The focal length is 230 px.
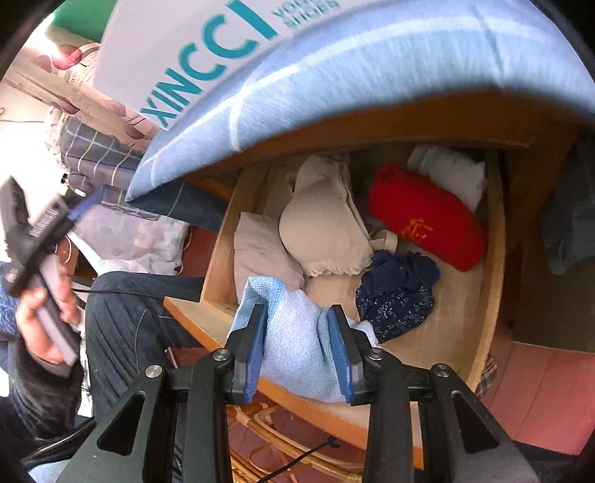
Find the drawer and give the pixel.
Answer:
(494, 260)

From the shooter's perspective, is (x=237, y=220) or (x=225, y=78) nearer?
(x=225, y=78)

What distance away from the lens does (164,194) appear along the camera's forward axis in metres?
0.322

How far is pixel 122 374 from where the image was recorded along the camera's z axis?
239mm

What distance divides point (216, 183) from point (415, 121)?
0.319 metres

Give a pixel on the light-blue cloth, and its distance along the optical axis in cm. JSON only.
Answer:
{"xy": [293, 345], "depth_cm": 10.3}

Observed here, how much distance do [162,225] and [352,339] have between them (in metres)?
1.160

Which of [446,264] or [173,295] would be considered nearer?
[446,264]

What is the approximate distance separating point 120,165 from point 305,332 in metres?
1.065

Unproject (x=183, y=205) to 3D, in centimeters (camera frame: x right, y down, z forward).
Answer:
(-19.2, -8.1, 35.1)

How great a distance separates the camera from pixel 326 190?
0.809 feet

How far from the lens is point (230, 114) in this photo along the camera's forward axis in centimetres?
8.3

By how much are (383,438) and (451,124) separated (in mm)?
148

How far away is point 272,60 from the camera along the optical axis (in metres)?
0.078

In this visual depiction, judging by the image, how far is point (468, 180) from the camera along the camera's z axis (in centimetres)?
16.6

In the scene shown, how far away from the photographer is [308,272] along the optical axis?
292mm

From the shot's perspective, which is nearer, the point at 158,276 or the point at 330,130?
the point at 330,130

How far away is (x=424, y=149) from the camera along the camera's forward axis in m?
0.203

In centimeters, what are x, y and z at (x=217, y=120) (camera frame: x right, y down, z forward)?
(-3.8, -6.3, 9.1)
